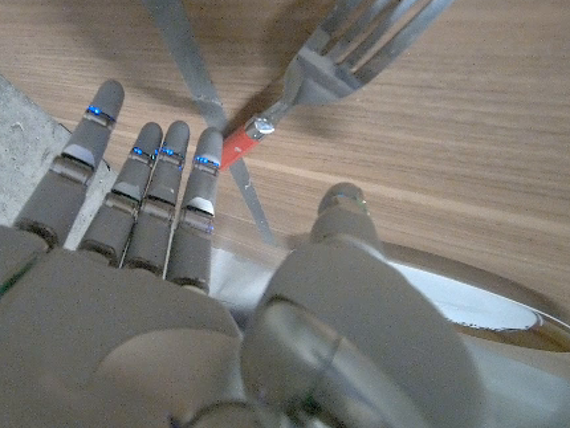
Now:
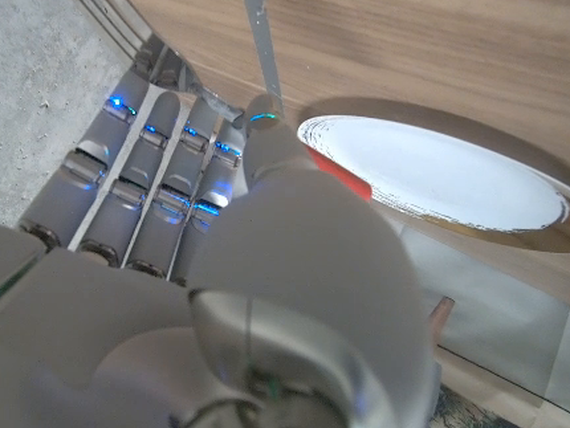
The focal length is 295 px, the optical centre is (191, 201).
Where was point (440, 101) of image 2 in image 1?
[407, 242]
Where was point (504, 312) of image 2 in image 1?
[526, 401]
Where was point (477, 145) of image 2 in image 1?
[448, 276]
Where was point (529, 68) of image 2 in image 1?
[468, 231]
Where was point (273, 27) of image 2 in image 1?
[259, 191]
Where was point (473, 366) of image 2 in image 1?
out of view
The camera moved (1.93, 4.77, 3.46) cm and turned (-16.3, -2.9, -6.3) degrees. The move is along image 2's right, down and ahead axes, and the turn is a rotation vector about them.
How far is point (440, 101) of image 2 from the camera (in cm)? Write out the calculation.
Match in image 1: (407, 242)
Lens distortion: small, but non-square pixels can throw off triangulation
Depth ≈ 20.6 cm
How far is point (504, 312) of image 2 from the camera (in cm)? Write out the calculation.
Match in image 1: (526, 401)
Lens distortion: small, but non-square pixels can throw off triangulation
Depth ≈ 50.6 cm
